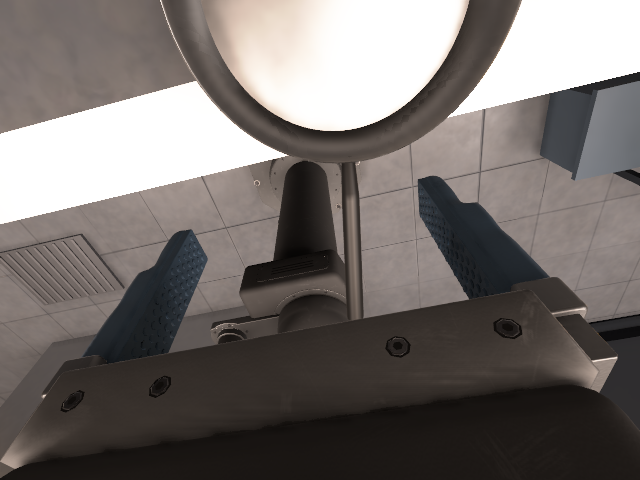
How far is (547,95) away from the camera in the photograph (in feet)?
3.988

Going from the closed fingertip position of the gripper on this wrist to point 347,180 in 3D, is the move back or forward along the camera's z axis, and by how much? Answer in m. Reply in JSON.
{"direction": "forward", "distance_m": 0.164}

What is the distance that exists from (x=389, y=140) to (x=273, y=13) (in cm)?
16.2

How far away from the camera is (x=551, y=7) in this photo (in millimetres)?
303

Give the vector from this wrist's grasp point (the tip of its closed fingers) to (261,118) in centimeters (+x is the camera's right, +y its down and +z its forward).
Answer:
(-5.3, -11.6, 16.7)

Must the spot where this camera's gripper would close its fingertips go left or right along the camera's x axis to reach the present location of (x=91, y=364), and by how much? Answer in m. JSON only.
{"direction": "left", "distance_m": 0.058}

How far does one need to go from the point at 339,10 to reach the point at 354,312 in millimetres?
323

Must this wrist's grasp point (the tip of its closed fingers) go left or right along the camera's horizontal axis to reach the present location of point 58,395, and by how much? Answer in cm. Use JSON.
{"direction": "left", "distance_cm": 5.2}

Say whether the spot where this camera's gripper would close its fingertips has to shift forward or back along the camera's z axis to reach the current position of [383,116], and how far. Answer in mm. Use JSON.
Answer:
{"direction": "forward", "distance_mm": 196}

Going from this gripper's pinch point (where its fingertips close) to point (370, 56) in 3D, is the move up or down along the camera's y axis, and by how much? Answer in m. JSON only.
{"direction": "up", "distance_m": 0.177}

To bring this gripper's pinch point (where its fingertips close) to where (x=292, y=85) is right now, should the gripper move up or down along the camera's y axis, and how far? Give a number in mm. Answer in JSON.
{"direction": "up", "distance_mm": 154}

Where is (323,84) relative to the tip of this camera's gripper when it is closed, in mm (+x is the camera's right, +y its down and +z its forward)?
(11, -155, 175)

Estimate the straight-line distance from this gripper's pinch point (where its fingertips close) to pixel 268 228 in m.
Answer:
1.381

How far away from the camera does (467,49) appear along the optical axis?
11.53 inches

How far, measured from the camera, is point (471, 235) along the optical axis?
4.01 inches

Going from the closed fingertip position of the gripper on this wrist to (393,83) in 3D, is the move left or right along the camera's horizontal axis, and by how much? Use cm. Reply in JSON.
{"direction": "right", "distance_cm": 8.6}

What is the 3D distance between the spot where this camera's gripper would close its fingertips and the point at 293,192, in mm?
840

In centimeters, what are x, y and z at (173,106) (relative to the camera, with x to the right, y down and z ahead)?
(-16.0, -14.6, 34.1)

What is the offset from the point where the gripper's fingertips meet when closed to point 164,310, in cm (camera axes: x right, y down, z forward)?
(-5.2, 3.6, -3.5)

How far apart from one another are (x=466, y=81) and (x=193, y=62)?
242mm
